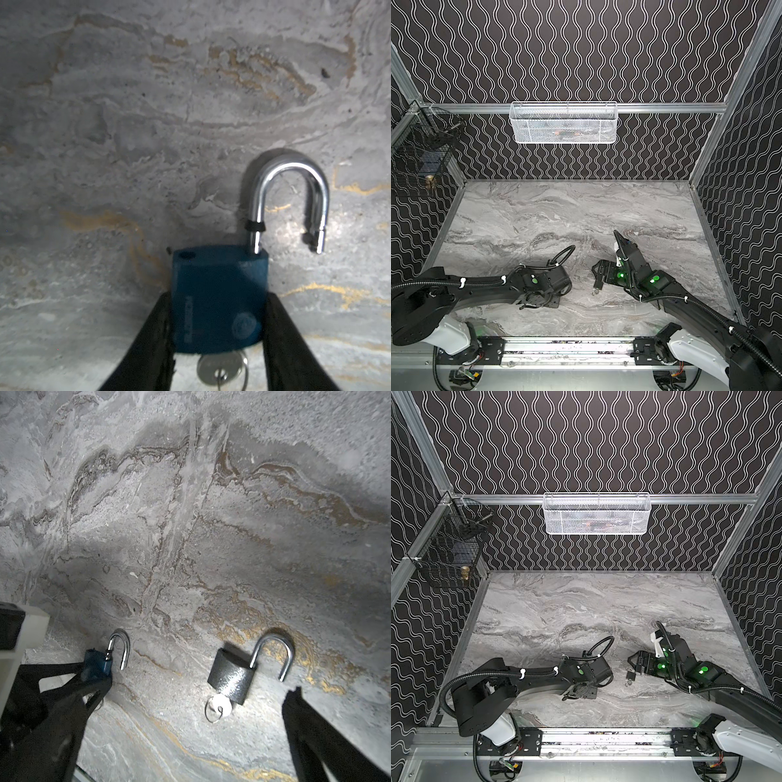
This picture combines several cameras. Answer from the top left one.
Input: How far is the silver key at (219, 369) from the fingertips, broken down into sideways, up-down and forward-back?
a. 0.0 inches to the right, then 1.0 inches up, then 0.4 inches back
b. 0.0 inches to the right, then 1.0 inches down, then 0.4 inches back
Output: b. 0.0 inches to the right, then 1.0 inches down, then 0.4 inches back
Input: I'd like to know the vertical offset, gripper frame, from my fingers' line to the blue padlock at (217, 297). [inches]
Output: 0.7 inches up
